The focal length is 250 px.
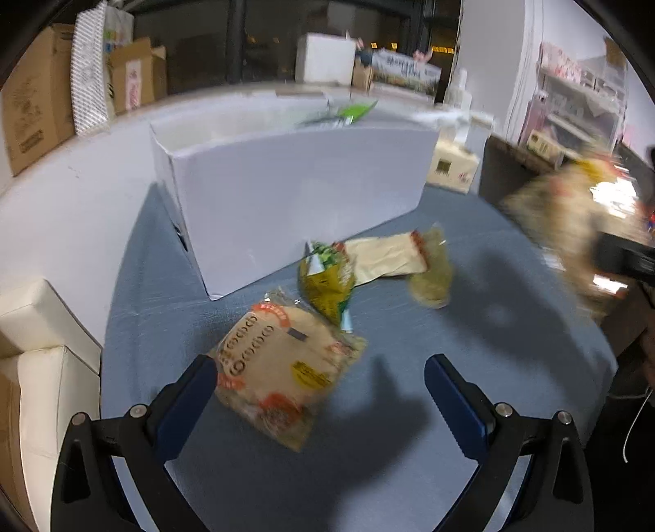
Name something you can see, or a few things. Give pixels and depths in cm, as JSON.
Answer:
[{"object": "green-yellow pouch", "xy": [328, 278], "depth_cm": 17.3}, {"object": "small round snack", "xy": [430, 278], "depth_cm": 20.2}, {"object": "pale wrapper", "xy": [385, 258], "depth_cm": 21.1}]

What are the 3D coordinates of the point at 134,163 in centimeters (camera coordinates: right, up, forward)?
(-32.4, 20.6, 30.5)

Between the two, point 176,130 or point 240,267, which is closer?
point 240,267

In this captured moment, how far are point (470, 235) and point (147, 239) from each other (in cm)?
40.6

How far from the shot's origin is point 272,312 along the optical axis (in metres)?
0.167

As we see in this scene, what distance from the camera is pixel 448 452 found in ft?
0.401

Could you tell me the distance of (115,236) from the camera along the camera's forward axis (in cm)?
37.6

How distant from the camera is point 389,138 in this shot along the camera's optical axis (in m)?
0.192

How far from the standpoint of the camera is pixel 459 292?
22.1 cm

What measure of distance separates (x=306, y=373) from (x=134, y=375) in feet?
0.418

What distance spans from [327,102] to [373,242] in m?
0.285

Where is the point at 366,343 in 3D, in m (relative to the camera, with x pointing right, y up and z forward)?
(0.032, -0.044, 0.177)

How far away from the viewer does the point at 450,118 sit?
0.320m

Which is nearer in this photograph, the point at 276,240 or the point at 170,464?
the point at 170,464

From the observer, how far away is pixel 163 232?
24.4 cm

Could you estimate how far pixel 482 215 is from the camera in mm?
347

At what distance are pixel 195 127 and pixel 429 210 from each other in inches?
13.23

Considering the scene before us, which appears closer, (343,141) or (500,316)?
(343,141)
